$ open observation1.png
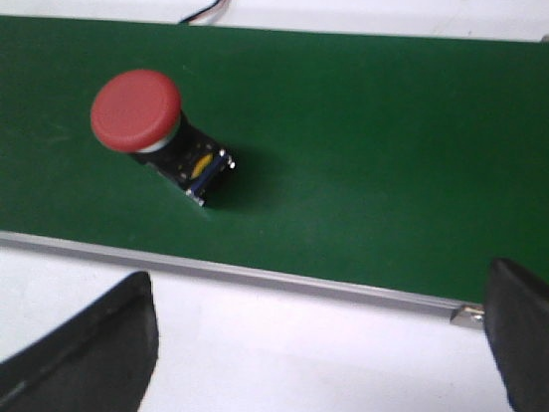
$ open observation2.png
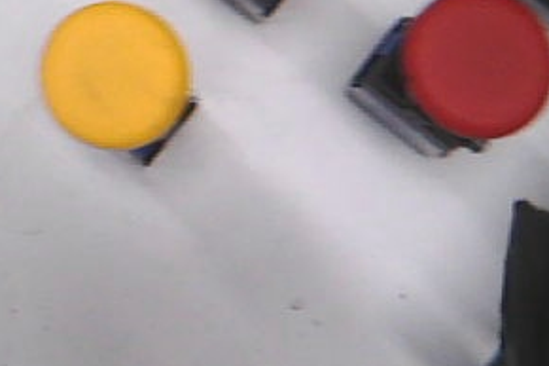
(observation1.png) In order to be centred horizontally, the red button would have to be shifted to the right.
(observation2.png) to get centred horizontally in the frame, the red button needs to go left.
